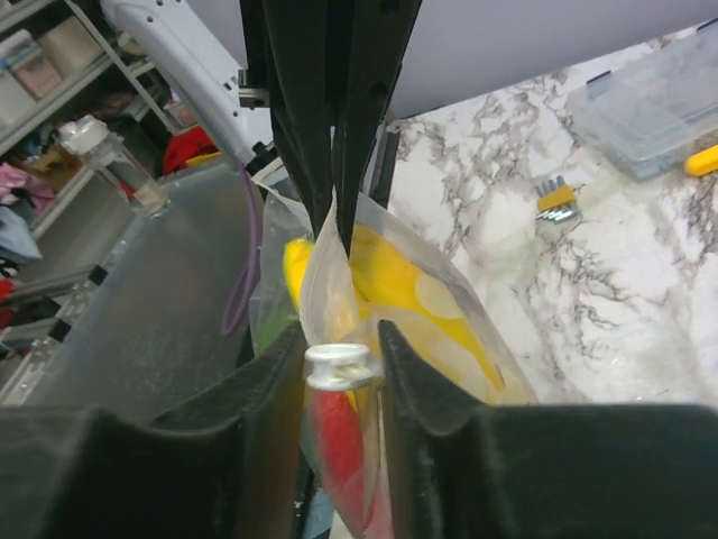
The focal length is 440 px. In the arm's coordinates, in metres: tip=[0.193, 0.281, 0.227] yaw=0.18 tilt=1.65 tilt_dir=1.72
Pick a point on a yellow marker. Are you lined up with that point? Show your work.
Yellow marker: at (699, 163)
Where the gripper would land, going straight down: (353, 343)
Gap right in the picture: about 0.249 m
Gap up in the picture: about 0.243 m
Picture right, in the arm's axes = (cos(yaw), sin(yaw)) = (cos(0.18), sin(0.18)) = (0.984, 0.179)
Picture up, in the arm's axes = (-sin(yaw), cos(yaw)) = (-0.179, 0.984)
Move = gap right * picture right + gap up * picture up = 0.249 * (0.984, 0.179) + 0.243 * (-0.179, 0.984) = (0.202, 0.284) m
New position = tip + move = (0.193, 0.281) + (0.202, 0.284) = (0.395, 0.565) m
Distance to move = sqrt(0.202^2 + 0.284^2) = 0.349 m
Lined up (within 0.02 m)? 0.349 >= 0.02, so no
